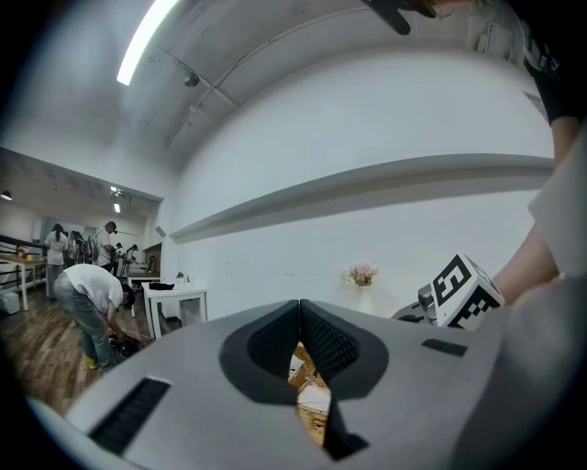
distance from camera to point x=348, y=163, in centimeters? 60.3 centimeters
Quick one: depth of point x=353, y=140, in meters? 0.607 meters
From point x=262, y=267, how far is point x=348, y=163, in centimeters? 83.9 centimeters
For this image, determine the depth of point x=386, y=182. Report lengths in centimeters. 64.8 centimeters
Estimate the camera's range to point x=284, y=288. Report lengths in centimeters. 85.2 centimeters
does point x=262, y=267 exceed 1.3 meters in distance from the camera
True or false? false
